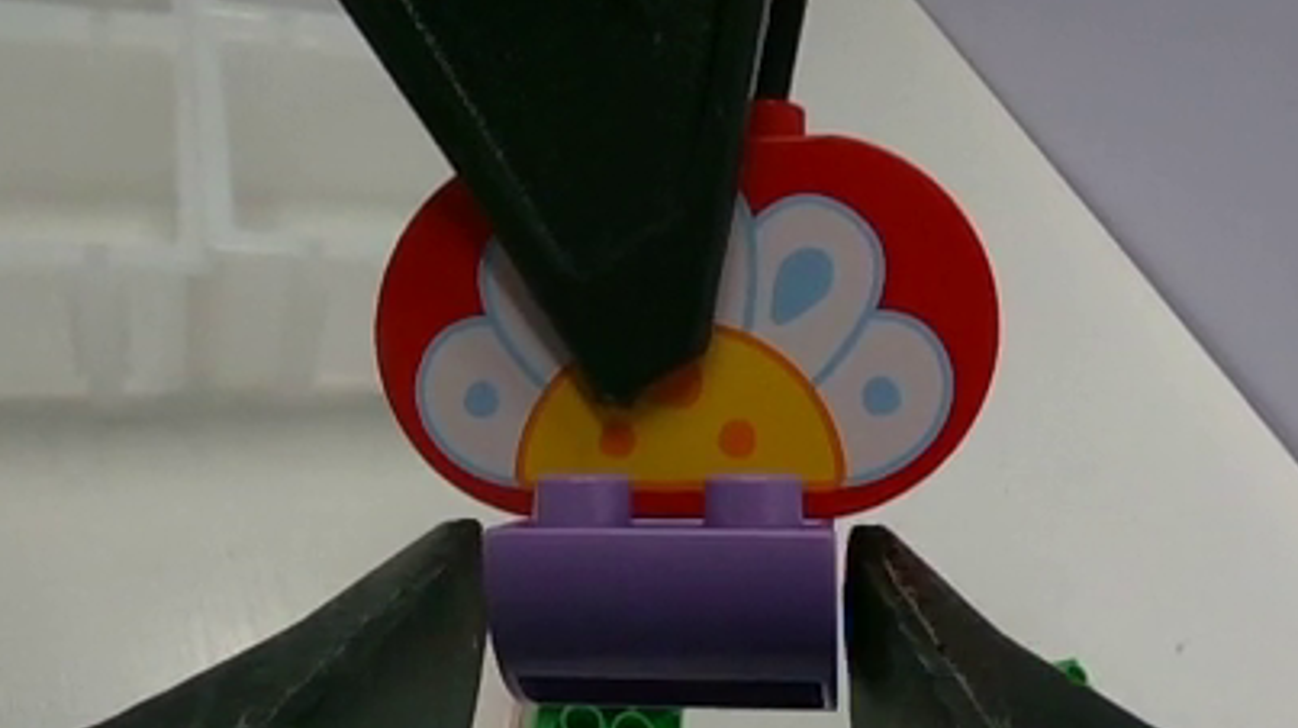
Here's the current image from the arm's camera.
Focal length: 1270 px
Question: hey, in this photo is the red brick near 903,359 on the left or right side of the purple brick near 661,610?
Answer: Right.

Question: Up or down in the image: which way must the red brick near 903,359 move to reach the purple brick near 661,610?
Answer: Down.

